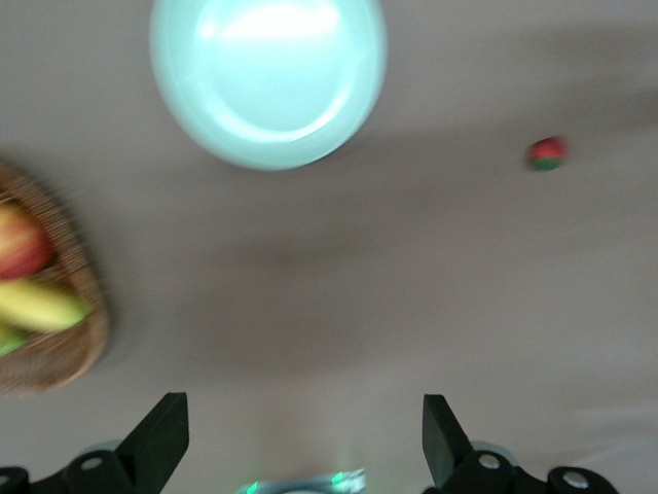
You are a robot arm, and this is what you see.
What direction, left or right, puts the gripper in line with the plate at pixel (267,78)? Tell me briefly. With respect to the fingers, the plate at pixel (267,78) is located on the left.
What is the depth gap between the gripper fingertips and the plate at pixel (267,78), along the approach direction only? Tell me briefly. The axial distance from the jaws to the plate at pixel (267,78) is 0.232 m.
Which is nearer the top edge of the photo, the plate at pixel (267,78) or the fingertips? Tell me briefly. The plate at pixel (267,78) is nearer the top of the photo than the fingertips.
